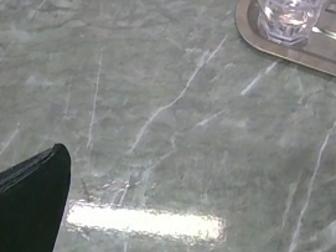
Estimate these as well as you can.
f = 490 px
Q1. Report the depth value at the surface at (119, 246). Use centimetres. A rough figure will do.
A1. I'd estimate 37 centimetres.

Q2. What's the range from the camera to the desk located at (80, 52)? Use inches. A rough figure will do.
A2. It's 17 inches away.

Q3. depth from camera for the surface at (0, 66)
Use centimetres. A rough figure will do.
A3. 43 centimetres.

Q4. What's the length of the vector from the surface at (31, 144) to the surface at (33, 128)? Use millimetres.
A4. Somewhere around 14 millimetres.

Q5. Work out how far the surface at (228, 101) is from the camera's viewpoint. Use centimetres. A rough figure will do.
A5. Approximately 40 centimetres.

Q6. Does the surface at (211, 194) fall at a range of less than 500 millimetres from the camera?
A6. Yes.

